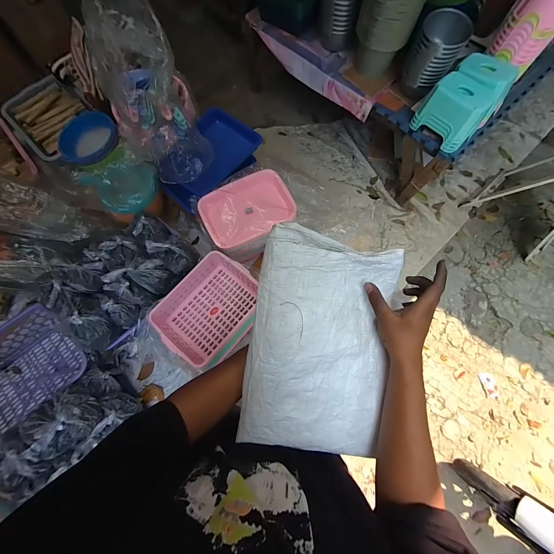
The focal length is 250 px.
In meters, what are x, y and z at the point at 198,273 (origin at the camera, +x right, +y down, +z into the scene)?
(-0.255, -0.010, 0.823)

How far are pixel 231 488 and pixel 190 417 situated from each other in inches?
5.02

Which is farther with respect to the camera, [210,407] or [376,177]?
[376,177]

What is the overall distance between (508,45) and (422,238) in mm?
862

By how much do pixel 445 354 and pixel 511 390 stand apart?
14.08 inches

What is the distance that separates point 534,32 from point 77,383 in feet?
6.736

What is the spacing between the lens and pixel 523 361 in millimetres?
1321

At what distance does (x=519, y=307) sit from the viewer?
136.7cm

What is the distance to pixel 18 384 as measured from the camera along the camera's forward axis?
0.860m

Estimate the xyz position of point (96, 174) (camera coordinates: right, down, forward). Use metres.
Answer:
(-0.626, -0.354, 0.875)

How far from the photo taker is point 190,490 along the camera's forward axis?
25.9cm

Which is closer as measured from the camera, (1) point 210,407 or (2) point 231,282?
(1) point 210,407

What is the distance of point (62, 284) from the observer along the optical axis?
29.51 inches

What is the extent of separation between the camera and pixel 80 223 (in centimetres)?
89.0

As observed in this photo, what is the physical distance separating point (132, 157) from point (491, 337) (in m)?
1.848

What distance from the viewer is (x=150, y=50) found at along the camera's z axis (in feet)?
2.495

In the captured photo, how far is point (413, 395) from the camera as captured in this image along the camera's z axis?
0.364 meters

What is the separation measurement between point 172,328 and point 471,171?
1912mm

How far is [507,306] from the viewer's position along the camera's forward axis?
1373mm

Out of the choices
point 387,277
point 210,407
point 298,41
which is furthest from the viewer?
point 298,41

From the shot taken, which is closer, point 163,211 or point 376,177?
point 163,211

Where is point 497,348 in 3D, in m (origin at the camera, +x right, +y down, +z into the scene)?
(1.163, 0.376, 1.333)

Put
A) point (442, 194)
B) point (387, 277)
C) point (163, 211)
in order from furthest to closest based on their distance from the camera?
point (442, 194), point (163, 211), point (387, 277)
